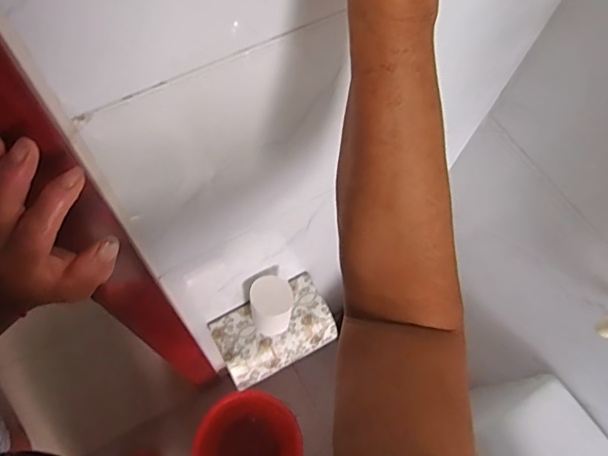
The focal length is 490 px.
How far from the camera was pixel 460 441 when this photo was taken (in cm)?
27.8

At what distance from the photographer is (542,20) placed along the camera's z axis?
1.802 ft

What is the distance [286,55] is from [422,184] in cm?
14.8

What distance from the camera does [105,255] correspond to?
1.016 feet

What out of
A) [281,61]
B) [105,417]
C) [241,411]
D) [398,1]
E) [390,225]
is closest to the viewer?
[398,1]

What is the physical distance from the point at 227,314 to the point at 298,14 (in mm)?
638

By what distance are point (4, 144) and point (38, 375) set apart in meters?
1.420

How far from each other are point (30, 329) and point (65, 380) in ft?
0.626

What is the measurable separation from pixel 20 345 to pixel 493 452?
1317mm

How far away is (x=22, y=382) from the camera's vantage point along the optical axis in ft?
4.657

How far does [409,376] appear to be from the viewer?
302 millimetres

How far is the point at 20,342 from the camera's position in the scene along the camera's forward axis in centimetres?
143.6

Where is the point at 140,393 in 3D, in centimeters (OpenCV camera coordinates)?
(-48.2, 48.7, 142.5)

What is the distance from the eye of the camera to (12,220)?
0.269m

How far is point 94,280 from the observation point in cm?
31.6

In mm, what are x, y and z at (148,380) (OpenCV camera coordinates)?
(-461, 451, 1431)

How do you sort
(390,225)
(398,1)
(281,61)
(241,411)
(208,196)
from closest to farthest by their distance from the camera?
(398,1) → (390,225) → (281,61) → (208,196) → (241,411)

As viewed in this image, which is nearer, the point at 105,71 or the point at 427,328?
the point at 105,71

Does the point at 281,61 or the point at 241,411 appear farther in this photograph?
the point at 241,411

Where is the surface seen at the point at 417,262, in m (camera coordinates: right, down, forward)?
(0.071, 0.021, 0.314)

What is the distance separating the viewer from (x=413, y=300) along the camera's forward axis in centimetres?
32.3

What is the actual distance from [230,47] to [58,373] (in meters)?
1.424

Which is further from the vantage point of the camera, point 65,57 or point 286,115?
point 286,115
